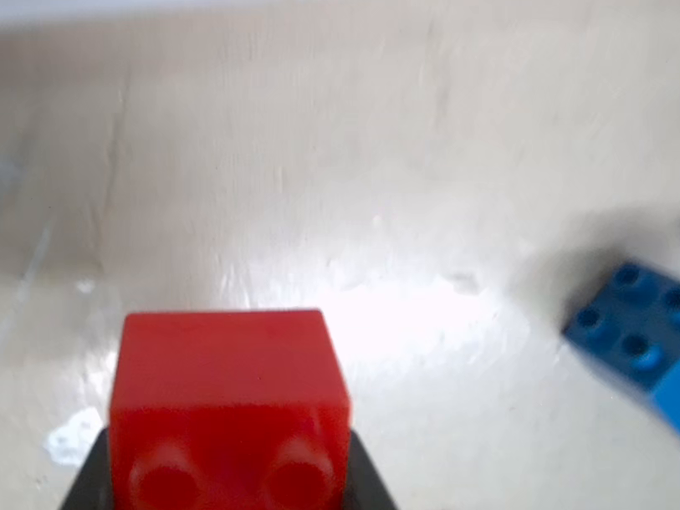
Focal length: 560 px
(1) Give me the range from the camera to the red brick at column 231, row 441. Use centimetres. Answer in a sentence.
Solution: Relative to the camera, the red brick at column 231, row 441 sits at a depth of 7.0 cm.
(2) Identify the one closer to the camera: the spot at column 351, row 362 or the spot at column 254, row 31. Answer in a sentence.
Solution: Checking the spot at column 351, row 362 against the spot at column 254, row 31, the one with less depth is the spot at column 254, row 31.
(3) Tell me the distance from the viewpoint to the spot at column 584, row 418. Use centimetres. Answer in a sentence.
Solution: From the lens, the spot at column 584, row 418 is about 20.4 cm away.
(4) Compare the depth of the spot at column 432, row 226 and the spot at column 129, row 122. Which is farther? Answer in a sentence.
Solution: Between the spot at column 129, row 122 and the spot at column 432, row 226, the one that lies farther from the camera is the spot at column 432, row 226.
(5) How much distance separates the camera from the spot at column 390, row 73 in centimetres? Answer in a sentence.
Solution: From the lens, the spot at column 390, row 73 is about 15.0 cm away.
